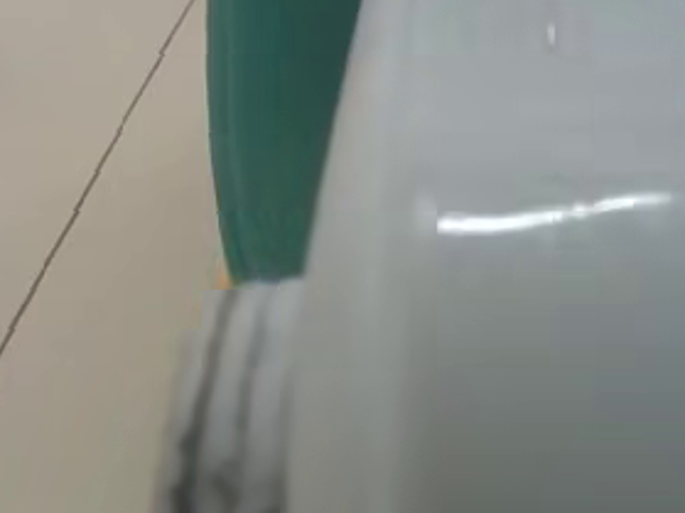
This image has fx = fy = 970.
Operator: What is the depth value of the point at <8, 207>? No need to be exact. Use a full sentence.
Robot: From the viewpoint of this photo, the point at <8, 207> is 16 in away.
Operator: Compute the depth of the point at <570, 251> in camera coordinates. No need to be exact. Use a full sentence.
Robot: The picture puts the point at <570, 251> at a depth of 2 in.
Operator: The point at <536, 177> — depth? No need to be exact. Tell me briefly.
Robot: The camera depth at the point at <536, 177> is 2 in.
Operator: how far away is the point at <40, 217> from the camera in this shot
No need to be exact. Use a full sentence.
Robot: The distance from the camera to the point at <40, 217> is 16 in.
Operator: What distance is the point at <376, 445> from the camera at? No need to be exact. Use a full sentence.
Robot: The z-distance from the camera to the point at <376, 445> is 2 in.
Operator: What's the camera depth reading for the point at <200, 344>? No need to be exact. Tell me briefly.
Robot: The point at <200, 344> is at a depth of 3 in.
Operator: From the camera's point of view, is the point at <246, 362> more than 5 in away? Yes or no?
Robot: No.
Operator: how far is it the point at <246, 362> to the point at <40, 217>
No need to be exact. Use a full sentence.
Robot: Measured point to point, the point at <246, 362> and the point at <40, 217> are 14 in apart.
